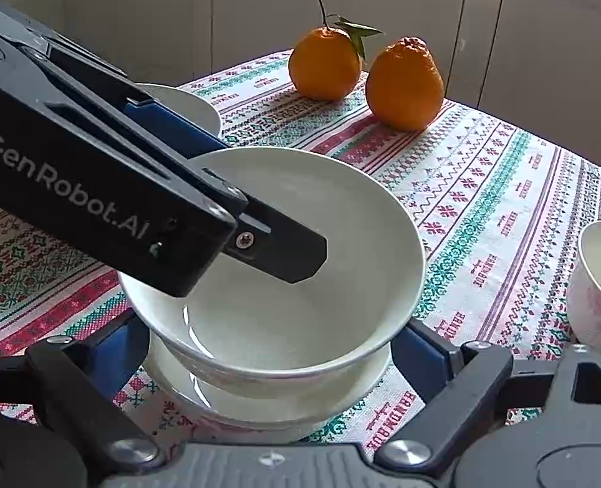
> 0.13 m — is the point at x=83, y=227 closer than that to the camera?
Yep.
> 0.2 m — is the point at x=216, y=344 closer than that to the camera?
Yep.
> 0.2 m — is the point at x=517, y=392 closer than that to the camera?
Yep.
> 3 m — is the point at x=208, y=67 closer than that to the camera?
Yep.
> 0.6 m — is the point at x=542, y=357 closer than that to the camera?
Yep.
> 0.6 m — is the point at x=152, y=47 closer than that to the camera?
Nope.
